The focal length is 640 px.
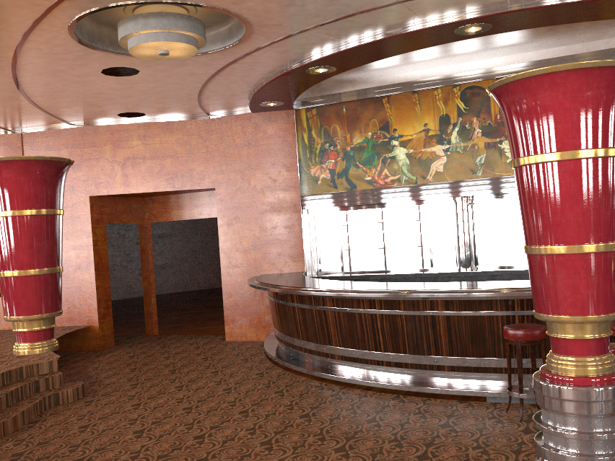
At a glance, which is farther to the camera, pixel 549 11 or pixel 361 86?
pixel 361 86

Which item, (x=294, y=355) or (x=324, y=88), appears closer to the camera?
(x=294, y=355)

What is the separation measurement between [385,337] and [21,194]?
15.3ft

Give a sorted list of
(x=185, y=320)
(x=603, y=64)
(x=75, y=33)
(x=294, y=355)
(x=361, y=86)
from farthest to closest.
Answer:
(x=185, y=320) > (x=361, y=86) > (x=294, y=355) > (x=75, y=33) > (x=603, y=64)

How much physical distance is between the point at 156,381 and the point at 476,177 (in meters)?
4.97

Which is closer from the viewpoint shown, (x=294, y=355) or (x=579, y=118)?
(x=579, y=118)

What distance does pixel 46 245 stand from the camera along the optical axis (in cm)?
246

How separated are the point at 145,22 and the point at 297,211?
4.69 metres

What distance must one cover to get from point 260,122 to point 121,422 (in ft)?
17.5

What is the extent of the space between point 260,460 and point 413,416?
1522 mm

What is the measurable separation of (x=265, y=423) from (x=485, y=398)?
7.05 feet

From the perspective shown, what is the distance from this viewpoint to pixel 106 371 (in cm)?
836

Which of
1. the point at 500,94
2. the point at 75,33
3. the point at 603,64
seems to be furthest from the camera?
the point at 75,33

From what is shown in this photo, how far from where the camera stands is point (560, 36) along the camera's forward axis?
25.5ft

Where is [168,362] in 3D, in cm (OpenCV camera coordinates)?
(-190, 181, 872)

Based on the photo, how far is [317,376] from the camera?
7495 mm

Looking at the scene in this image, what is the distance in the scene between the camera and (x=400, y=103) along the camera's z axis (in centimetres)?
922

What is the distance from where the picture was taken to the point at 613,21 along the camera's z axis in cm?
731

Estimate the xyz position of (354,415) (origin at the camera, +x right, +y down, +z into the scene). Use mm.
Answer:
(416, 1653, 5700)

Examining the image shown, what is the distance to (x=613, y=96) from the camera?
1.52 metres

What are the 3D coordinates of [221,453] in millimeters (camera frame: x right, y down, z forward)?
(-668, 1726, 4921)

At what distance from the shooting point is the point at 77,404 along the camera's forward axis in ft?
22.1

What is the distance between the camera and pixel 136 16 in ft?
18.5
